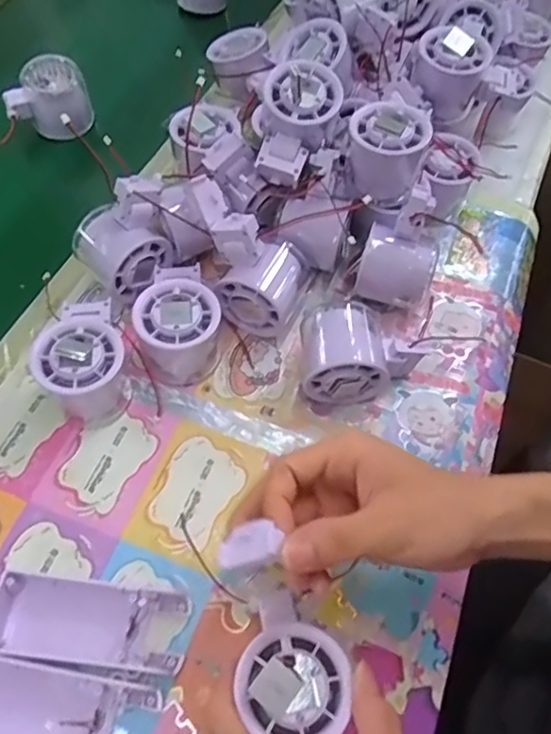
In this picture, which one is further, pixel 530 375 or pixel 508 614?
pixel 530 375

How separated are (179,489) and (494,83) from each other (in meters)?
0.407

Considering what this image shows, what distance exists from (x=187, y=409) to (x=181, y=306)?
75 millimetres

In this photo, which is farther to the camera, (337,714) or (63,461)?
(63,461)

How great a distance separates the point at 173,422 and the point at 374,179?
23.5 centimetres

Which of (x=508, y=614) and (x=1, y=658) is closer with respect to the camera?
(x=1, y=658)

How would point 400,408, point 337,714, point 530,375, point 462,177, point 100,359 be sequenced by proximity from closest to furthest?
point 337,714 → point 100,359 → point 400,408 → point 462,177 → point 530,375

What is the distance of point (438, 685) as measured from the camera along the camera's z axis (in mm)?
358

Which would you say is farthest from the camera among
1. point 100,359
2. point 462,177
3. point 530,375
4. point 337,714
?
point 530,375

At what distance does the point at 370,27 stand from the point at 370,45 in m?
0.016

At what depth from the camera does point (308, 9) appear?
523 mm

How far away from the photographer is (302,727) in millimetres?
285

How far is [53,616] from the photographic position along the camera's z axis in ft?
1.106

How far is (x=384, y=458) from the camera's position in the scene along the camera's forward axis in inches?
12.12

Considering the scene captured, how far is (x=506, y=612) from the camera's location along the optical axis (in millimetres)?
485

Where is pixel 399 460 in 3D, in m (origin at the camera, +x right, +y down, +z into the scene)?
(0.065, 0.049, 0.308)

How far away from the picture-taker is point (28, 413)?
1.363ft

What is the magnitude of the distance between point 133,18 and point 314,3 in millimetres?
409

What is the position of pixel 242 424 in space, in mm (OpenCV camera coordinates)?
(-23, 41, 420)

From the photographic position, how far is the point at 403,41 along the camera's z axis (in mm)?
519

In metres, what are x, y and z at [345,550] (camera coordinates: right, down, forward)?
(0.033, 0.087, 0.278)

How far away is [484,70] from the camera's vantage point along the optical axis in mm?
474

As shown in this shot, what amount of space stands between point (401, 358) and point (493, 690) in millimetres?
274
